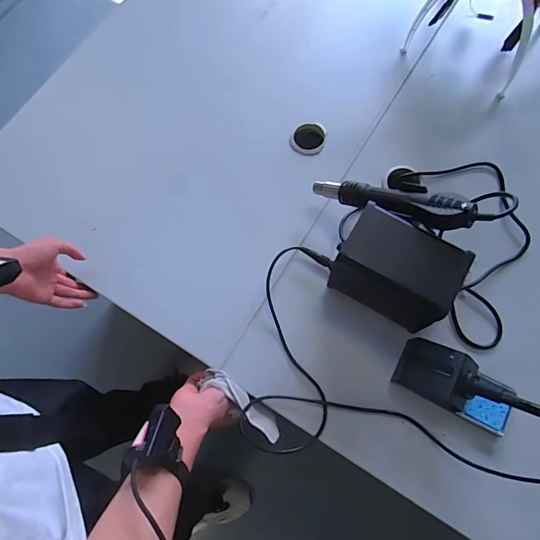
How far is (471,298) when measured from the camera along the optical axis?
2.036 ft

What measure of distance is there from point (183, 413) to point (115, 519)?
0.483 feet

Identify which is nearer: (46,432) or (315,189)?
(46,432)

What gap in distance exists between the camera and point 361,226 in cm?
53.0

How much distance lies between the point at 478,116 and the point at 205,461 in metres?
1.012

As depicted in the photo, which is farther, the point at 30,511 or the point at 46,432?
the point at 46,432

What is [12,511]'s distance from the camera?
37.9cm

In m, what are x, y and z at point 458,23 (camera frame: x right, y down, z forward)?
(0.370, -0.482, 0.792)

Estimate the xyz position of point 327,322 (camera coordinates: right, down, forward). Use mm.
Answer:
(90, 82, 630)

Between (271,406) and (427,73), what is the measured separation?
65.4 cm

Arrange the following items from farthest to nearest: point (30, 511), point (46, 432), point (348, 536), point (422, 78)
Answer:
1. point (348, 536)
2. point (422, 78)
3. point (46, 432)
4. point (30, 511)

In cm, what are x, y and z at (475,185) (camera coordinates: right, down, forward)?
(34.8, -14.4, 68.3)

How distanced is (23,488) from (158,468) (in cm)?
13.3

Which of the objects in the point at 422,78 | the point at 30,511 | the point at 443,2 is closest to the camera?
the point at 30,511

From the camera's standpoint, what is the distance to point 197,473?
1.082 meters

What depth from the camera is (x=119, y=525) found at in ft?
1.326

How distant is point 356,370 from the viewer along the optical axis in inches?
23.43

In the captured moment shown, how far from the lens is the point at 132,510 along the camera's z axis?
417 mm

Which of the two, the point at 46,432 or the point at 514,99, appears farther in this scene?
the point at 514,99

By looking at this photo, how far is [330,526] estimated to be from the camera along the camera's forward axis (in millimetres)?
966

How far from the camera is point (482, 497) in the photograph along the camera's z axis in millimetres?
522

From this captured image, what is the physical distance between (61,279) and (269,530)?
79.1cm

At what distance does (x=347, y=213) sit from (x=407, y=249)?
6.46 inches
